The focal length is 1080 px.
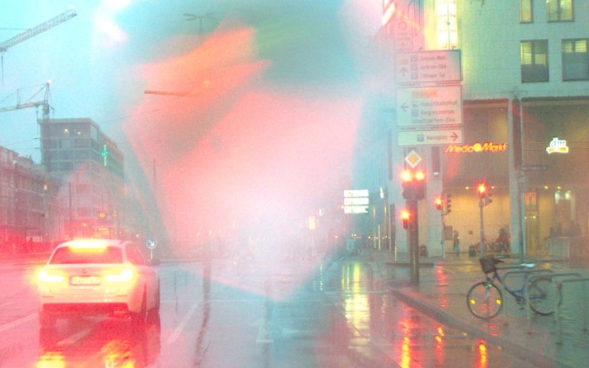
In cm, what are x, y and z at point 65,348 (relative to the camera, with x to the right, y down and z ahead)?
(-389, 266, 1811)

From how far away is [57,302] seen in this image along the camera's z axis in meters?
18.1

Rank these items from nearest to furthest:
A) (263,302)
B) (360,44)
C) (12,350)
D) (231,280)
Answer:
(12,350), (360,44), (231,280), (263,302)

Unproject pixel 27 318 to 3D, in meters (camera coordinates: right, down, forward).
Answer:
(-4.48, 2.15, 17.94)

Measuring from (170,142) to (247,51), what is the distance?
29366 millimetres

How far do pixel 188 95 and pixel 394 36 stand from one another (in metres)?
6.55

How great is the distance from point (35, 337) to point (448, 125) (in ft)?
59.4

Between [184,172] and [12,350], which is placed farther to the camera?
[184,172]

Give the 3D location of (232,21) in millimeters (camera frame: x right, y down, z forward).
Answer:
(-1856, -4667, 32925)

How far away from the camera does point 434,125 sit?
33.1 meters

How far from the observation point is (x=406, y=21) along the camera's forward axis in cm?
3324

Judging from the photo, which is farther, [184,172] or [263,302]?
[263,302]

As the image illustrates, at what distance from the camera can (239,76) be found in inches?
1305

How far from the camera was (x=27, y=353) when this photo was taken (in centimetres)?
1791

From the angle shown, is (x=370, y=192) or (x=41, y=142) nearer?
(x=41, y=142)

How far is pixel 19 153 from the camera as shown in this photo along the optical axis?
3324cm

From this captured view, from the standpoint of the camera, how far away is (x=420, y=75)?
33190 millimetres

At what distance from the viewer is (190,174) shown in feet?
204

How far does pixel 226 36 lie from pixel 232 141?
3.03 m

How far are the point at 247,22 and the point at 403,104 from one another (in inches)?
210

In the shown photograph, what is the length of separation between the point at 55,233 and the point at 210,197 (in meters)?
44.0

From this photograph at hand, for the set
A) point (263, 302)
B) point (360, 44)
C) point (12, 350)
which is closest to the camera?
point (12, 350)

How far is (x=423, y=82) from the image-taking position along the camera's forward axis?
33165 mm
